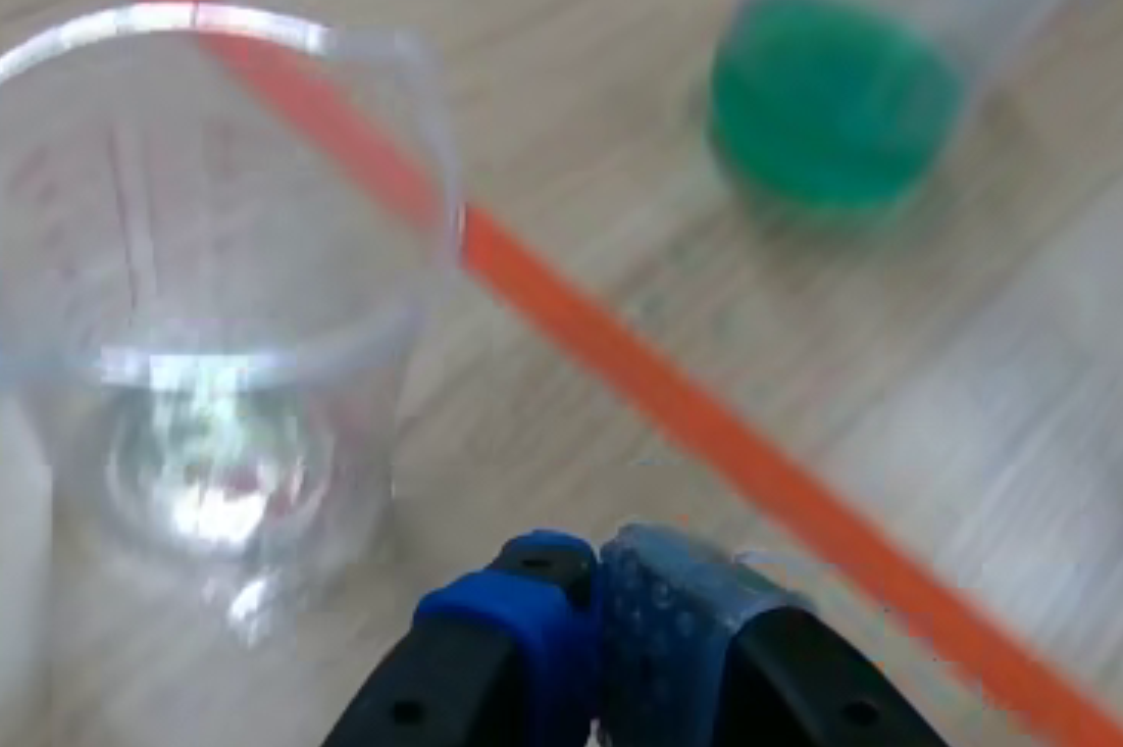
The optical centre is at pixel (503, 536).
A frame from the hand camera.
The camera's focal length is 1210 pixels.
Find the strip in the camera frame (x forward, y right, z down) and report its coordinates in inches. (12.9, 0.7, -2.4)
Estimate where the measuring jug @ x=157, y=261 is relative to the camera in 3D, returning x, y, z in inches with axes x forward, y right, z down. (10.7, -3.1, -2.5)
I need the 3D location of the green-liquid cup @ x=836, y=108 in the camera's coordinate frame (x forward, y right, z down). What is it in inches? (13.3, 3.7, -4.8)
